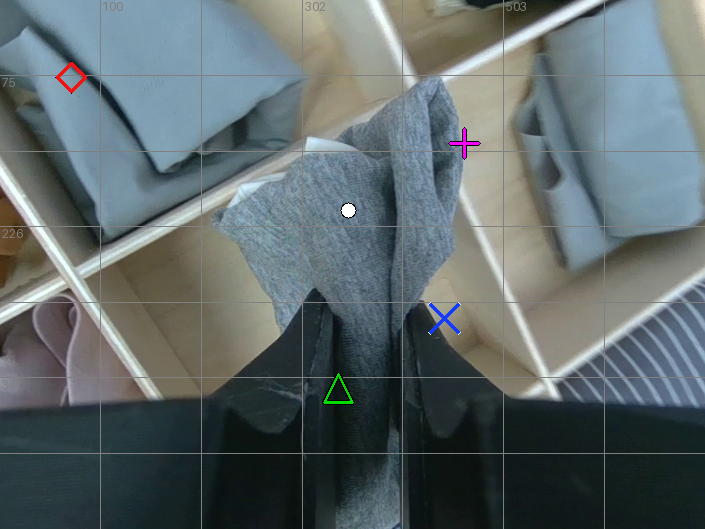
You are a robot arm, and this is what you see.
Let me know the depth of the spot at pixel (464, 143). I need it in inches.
approx. 9.0 in
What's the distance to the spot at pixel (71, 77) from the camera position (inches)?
approx. 6.1 in
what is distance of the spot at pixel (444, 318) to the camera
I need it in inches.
approx. 9.3 in
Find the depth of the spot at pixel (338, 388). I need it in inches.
approx. 4.7 in
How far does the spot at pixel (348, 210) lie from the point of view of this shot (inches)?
approx. 4.8 in
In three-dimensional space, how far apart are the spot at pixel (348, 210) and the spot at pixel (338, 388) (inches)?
approx. 1.5 in
